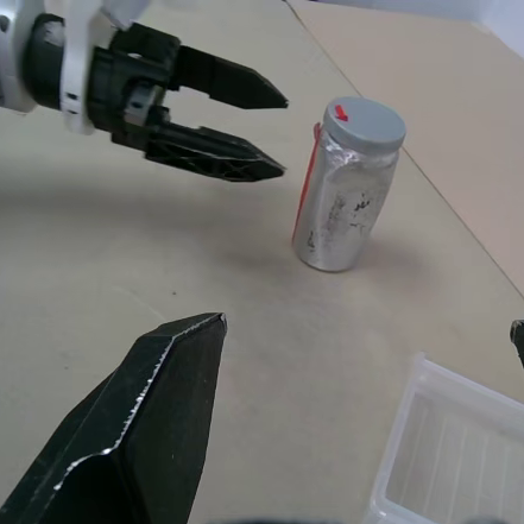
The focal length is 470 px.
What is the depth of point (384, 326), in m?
0.320
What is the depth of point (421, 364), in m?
0.305
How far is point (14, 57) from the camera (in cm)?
23.7
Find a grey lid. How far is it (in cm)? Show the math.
Position in the image: (368, 127)
Edges: (326, 113), (402, 138)
Apparent size = √((402 − 326)² + (138 − 113)²) = 80 px
Physical size ≈ 4.7 cm
Depth = focal length × physical size ÷ apparent size = 470 × 4.7 ÷ 80 = 27.6 cm
